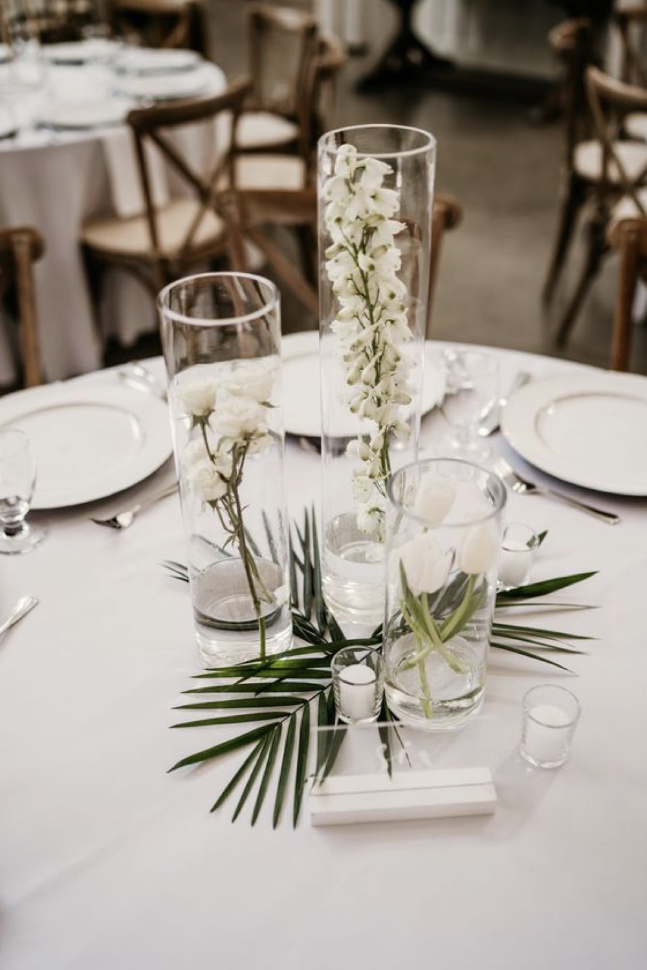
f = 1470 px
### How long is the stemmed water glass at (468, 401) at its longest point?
roughly 0.16 meters

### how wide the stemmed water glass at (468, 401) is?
roughly 0.08 meters

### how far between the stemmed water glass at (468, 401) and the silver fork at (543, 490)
roughly 0.20 meters

